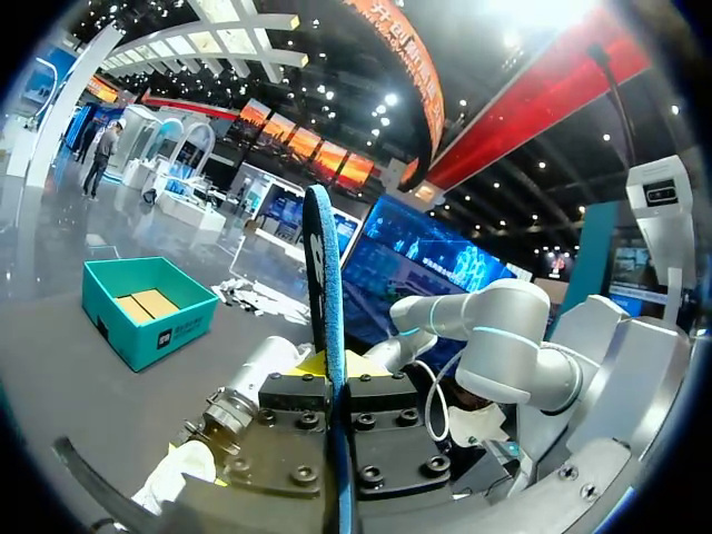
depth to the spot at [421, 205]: 654.6 centimetres
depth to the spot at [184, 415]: 33.9 centimetres
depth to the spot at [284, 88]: 501.2 centimetres
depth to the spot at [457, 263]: 217.0 centimetres
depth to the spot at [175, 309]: 66.6 centimetres
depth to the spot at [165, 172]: 402.0 centimetres
